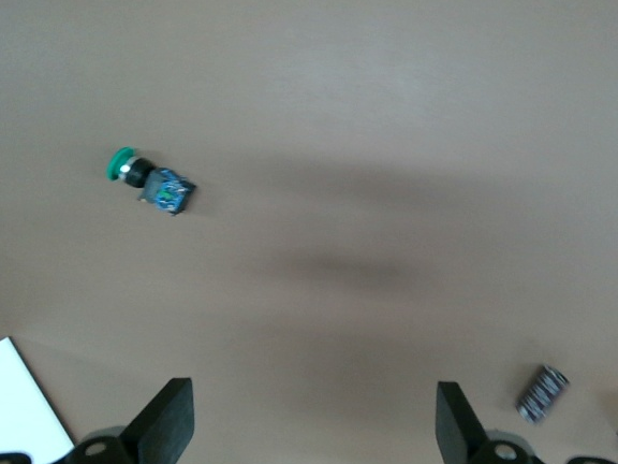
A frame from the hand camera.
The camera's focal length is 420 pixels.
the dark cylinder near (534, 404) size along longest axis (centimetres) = 6.5
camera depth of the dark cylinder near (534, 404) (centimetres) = 46.2
